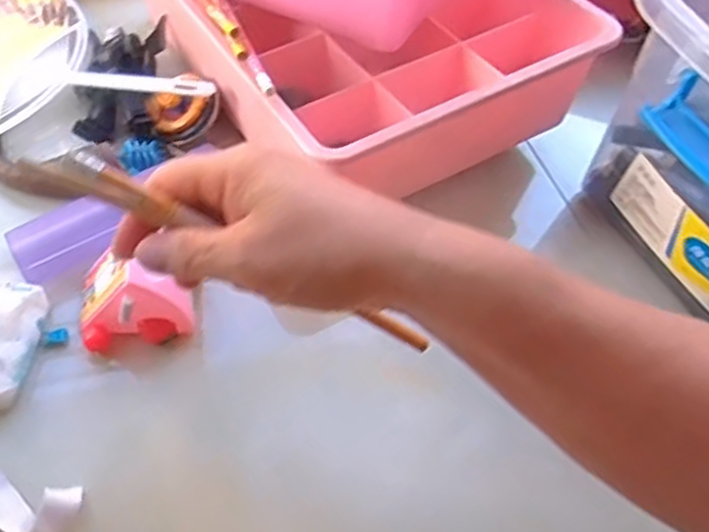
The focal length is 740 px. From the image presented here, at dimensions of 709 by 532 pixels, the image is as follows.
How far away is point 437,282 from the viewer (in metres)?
0.283

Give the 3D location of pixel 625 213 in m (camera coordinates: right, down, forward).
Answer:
(0.177, -0.037, 0.524)

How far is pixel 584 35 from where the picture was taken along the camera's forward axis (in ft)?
1.732

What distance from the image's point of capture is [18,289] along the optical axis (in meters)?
0.422

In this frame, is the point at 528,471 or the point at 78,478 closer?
the point at 78,478

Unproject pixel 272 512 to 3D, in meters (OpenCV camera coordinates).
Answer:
(-0.045, 0.130, 0.397)

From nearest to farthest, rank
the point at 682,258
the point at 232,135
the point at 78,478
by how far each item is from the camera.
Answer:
the point at 78,478, the point at 682,258, the point at 232,135

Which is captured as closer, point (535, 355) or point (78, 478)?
point (535, 355)

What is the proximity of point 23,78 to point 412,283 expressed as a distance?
40.3cm

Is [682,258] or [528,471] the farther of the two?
[682,258]

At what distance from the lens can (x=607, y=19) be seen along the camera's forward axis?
0.516 m

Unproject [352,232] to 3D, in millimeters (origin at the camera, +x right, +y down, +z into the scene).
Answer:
(-2, -13, 285)

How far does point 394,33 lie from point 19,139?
274 millimetres

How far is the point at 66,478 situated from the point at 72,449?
0.68 inches

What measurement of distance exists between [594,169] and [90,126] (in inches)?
14.19

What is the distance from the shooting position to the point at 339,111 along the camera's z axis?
0.505 m

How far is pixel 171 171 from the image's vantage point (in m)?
0.314

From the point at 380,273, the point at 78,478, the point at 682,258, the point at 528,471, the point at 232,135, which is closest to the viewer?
the point at 380,273

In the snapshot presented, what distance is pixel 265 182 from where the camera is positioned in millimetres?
294

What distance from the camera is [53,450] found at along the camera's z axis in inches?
15.66

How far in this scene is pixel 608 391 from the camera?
290mm

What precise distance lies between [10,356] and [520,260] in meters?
0.283

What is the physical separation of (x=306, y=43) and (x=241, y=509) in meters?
0.319
